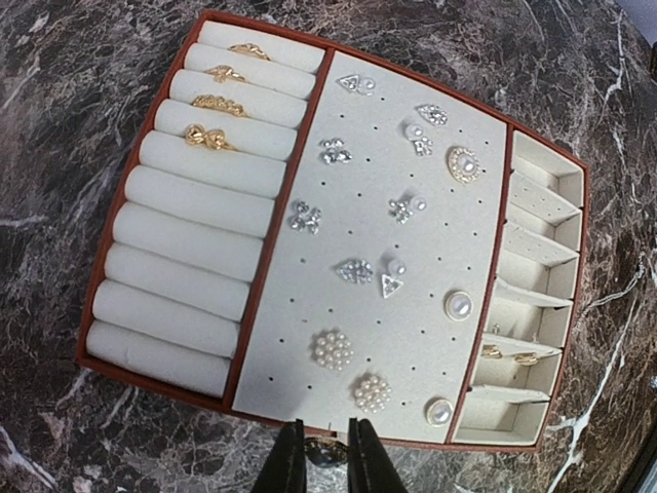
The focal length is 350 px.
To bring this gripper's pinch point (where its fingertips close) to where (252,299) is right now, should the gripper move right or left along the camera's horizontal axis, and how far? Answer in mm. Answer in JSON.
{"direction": "left", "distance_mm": 26}

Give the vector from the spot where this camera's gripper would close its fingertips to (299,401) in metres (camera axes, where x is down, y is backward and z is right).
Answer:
(0.001, -0.025, -0.010)

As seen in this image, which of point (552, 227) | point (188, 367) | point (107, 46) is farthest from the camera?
point (552, 227)

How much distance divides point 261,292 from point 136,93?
4.41 inches

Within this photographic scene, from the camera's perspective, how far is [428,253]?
13.1 centimetres

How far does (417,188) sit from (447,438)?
0.342 ft

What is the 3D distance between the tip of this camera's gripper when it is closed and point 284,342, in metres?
0.037

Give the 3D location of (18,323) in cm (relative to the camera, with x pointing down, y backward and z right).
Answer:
(3.5, -12.1, -14.2)

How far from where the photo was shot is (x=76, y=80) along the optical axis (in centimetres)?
13.5

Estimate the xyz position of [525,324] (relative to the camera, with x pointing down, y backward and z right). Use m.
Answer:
(0.039, -0.159, 0.106)

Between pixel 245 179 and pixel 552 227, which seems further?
pixel 552 227

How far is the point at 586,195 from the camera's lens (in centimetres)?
15.1

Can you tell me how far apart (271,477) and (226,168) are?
0.100 m

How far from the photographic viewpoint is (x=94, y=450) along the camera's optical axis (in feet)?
0.401

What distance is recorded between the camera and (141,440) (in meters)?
0.127

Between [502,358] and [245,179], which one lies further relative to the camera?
[502,358]

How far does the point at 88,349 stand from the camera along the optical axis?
10.9 centimetres

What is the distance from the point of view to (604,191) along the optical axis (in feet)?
0.602

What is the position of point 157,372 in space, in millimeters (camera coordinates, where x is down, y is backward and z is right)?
(45, -113, -59)

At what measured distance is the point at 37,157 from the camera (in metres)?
0.129

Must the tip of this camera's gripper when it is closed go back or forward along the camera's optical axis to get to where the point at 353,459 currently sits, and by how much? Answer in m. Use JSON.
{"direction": "back", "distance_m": 0.020}

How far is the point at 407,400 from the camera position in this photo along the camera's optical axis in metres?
0.124

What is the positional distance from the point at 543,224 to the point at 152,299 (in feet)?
0.626

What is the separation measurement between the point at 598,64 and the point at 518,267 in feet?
0.700

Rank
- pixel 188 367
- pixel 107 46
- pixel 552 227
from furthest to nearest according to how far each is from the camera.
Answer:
pixel 552 227
pixel 107 46
pixel 188 367

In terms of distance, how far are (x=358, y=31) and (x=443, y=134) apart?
0.254 ft
